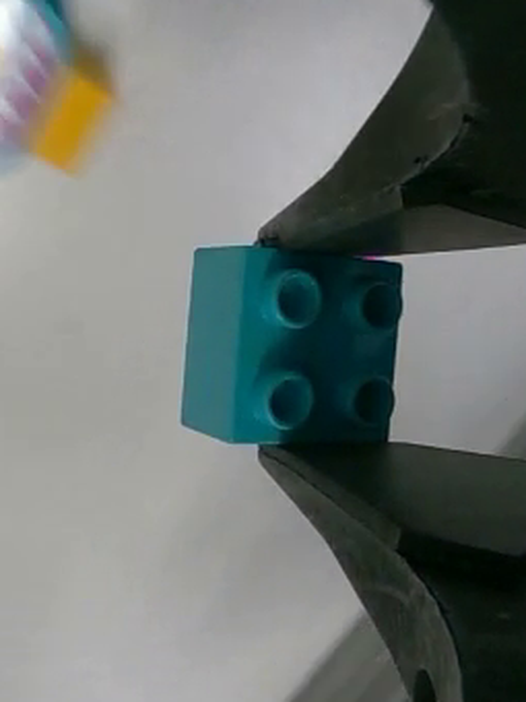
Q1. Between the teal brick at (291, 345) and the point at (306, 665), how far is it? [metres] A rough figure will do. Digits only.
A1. 0.42

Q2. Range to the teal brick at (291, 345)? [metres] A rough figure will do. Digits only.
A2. 0.13

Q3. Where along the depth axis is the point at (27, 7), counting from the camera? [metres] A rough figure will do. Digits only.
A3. 0.23

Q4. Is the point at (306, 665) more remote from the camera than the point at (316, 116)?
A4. Yes.

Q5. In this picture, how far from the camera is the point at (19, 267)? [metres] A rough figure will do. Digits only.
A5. 0.31

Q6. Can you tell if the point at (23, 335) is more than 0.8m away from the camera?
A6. No.

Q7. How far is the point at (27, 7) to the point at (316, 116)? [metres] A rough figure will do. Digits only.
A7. 0.12

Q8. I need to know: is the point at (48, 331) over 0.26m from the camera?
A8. Yes.

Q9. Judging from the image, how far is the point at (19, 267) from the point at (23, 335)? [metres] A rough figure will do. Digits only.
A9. 0.03

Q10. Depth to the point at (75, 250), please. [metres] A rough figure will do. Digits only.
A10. 0.31

